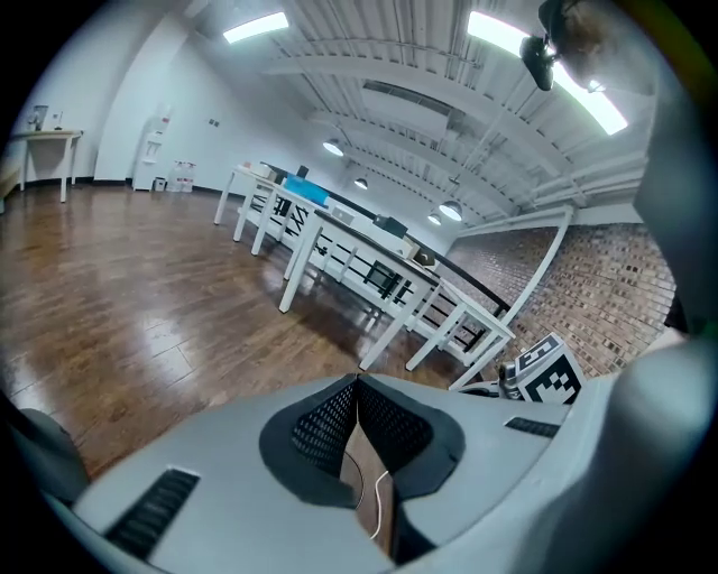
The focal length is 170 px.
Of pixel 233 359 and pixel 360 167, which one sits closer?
pixel 233 359

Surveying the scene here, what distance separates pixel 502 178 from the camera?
224.9 cm

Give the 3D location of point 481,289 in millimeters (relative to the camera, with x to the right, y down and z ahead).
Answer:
(1532, 38, 1837)

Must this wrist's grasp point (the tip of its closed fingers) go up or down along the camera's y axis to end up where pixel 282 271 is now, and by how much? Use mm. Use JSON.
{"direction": "up", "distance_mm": 204}

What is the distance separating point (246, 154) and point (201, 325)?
4.08 m

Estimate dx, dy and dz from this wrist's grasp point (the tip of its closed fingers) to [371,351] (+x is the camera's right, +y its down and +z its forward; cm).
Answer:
(8.2, 37.0, 95.7)

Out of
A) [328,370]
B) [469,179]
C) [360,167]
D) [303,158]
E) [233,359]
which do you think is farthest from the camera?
[360,167]

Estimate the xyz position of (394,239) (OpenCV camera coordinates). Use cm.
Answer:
(18.8, -24.7, 85.4)

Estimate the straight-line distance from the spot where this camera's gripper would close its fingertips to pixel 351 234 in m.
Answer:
0.83

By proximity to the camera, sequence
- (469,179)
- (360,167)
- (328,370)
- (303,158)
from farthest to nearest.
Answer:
1. (360,167)
2. (303,158)
3. (469,179)
4. (328,370)

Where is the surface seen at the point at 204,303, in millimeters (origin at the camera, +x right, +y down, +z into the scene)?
(-914, 99, 811)

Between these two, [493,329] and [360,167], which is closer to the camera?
[493,329]

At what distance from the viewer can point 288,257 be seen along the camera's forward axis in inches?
79.36

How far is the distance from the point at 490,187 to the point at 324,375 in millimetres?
4263

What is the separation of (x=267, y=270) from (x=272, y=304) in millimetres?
495

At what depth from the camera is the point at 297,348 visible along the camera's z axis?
38.12 inches

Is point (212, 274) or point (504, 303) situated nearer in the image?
point (212, 274)

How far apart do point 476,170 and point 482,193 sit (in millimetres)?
479

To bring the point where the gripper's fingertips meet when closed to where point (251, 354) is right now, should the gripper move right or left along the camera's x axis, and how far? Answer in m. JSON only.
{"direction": "left", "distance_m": 0.552}

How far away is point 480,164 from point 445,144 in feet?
2.42

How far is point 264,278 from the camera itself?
137.5cm

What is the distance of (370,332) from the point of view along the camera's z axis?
5.105ft

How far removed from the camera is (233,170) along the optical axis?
1447 millimetres

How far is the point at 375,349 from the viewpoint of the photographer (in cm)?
104.8

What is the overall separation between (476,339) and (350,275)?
6.647 ft

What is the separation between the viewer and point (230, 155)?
2.48m

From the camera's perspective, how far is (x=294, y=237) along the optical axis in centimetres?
243.3
